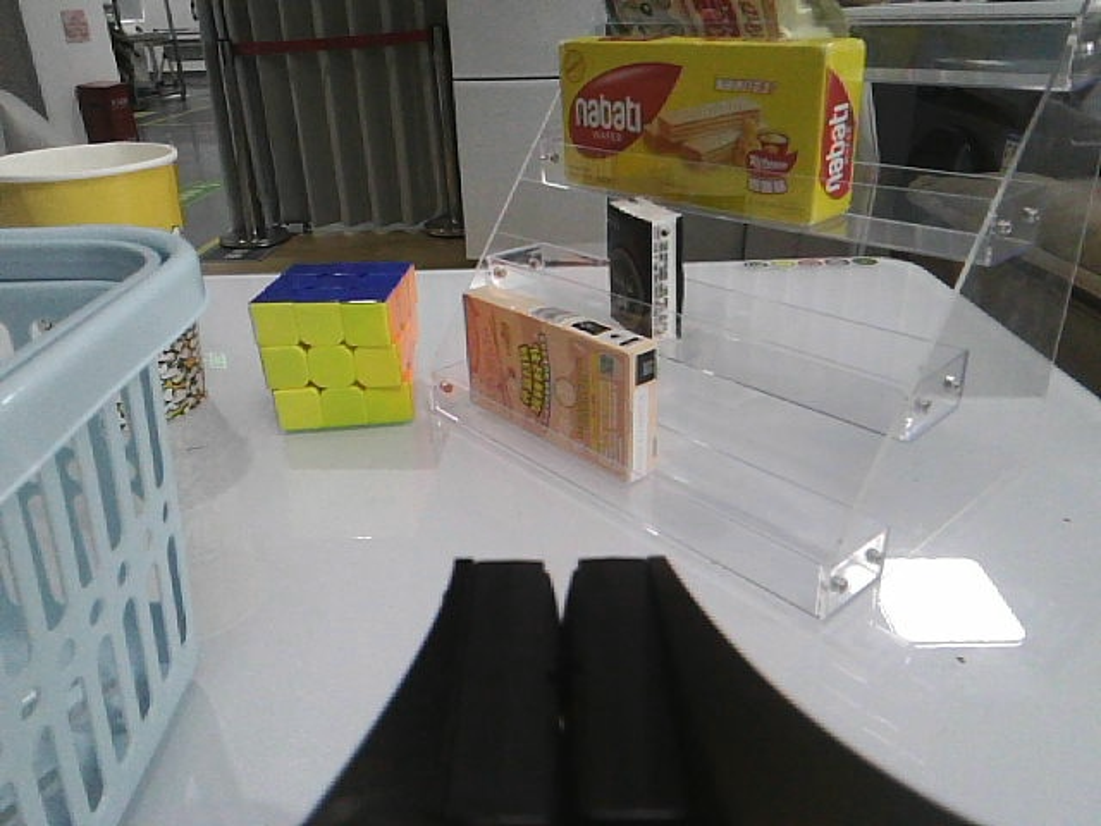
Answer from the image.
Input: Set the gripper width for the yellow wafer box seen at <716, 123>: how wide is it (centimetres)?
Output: roughly 8.9 cm
